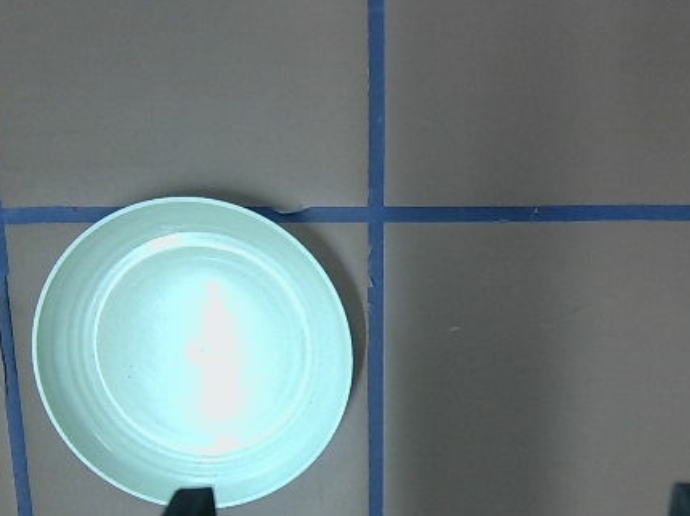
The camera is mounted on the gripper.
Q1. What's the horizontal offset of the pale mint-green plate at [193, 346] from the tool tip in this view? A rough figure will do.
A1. Left: 141 millimeters

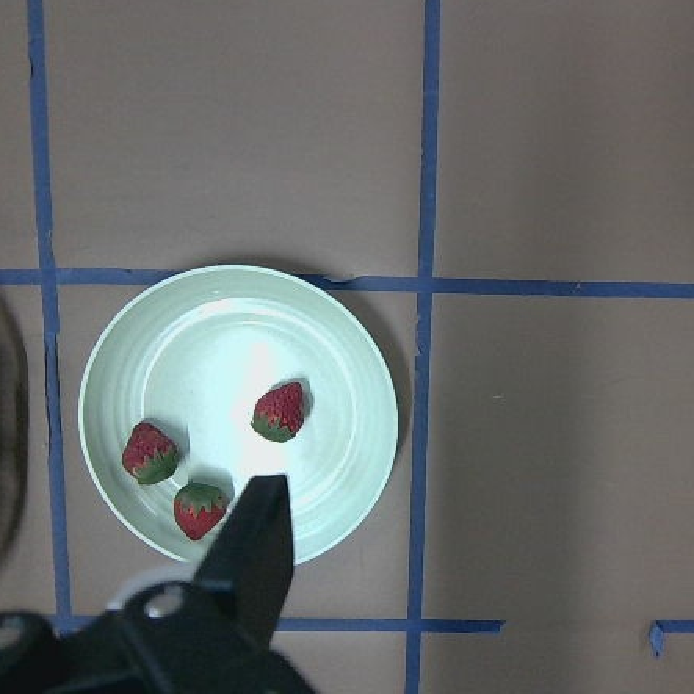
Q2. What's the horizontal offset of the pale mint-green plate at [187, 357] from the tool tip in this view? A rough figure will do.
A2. Left: 187 millimeters

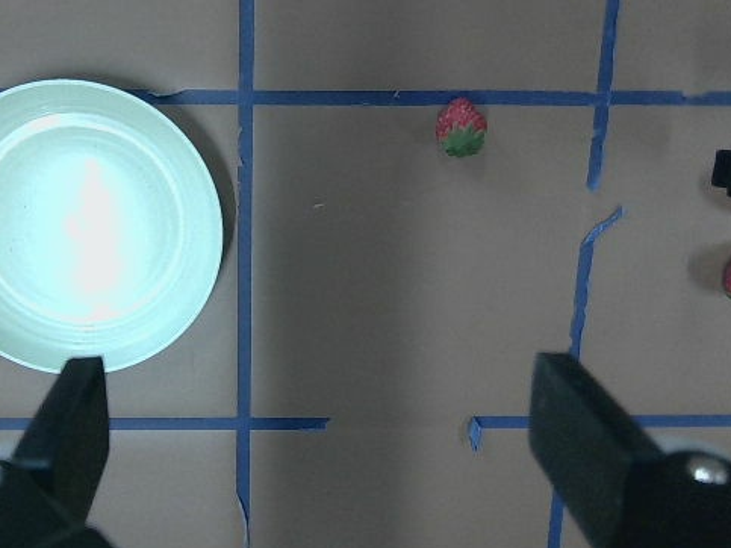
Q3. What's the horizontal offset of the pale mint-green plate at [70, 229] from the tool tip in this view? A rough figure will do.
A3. Left: 149 millimeters

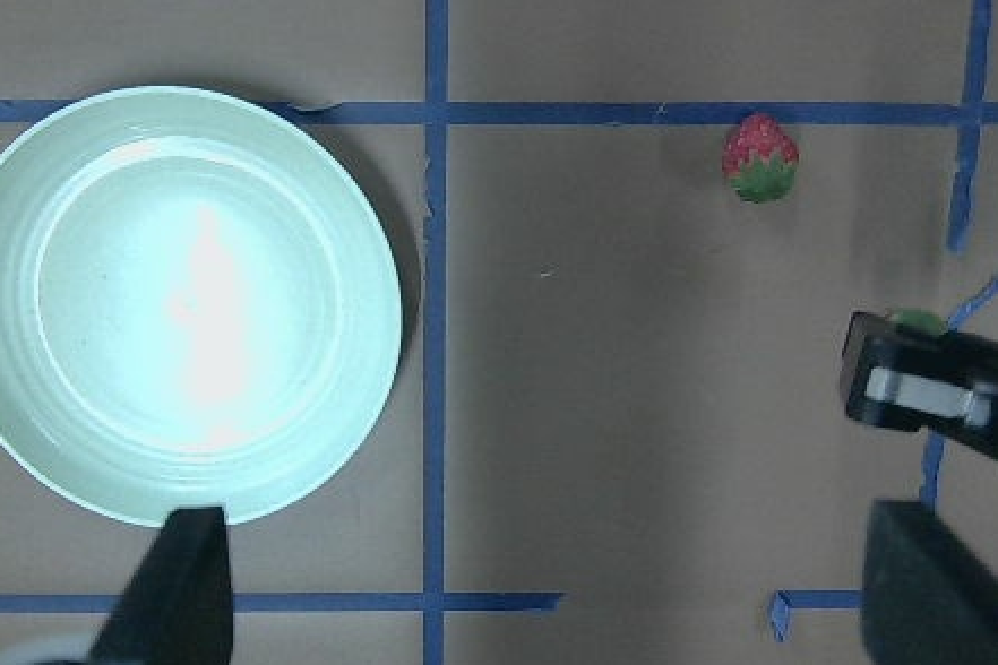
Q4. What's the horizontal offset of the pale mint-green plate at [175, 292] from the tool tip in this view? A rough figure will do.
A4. Left: 149 millimeters

